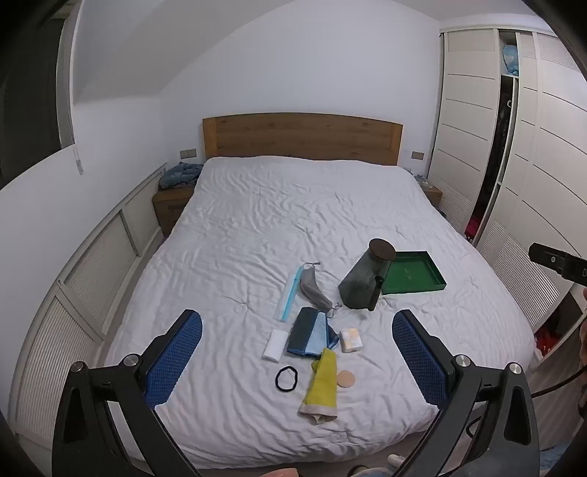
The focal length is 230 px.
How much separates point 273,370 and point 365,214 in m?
0.944

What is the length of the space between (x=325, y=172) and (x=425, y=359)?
62.13 inches

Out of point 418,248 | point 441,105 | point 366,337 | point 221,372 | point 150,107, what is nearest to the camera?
point 221,372

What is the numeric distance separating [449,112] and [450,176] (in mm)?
629

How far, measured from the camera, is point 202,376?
48.8 cm

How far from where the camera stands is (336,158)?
6.071ft

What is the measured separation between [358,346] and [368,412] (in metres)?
0.194

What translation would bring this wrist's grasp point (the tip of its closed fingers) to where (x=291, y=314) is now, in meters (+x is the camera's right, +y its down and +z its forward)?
(-0.006, 0.170, 0.553)

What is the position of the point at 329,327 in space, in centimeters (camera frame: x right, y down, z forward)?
(10.2, 22.4, 60.9)

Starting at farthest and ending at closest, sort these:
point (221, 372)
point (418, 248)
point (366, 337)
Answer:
point (418, 248), point (366, 337), point (221, 372)

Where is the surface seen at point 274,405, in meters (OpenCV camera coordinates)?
(-0.044, 0.379, 0.446)

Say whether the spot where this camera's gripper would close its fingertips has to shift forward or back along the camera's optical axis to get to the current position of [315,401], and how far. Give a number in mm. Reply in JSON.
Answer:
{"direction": "forward", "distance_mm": 300}

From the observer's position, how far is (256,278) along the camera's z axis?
0.794 metres

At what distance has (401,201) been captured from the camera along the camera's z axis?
132.9cm

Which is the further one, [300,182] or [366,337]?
[300,182]

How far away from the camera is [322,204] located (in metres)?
1.257

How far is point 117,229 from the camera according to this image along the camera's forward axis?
1194 mm

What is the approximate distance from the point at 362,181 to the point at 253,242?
3.119ft

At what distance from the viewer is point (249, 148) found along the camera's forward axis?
1.750 m

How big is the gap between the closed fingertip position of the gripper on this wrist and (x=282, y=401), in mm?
470

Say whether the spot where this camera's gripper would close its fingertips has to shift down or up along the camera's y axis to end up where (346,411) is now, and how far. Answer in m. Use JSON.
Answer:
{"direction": "down", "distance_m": 0.362}

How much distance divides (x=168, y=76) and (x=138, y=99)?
1.301 feet

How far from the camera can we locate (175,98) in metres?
1.397

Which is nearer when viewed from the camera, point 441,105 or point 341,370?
point 341,370

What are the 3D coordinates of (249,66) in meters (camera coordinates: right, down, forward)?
(-0.350, -1.443, 1.330)

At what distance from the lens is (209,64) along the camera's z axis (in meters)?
1.260
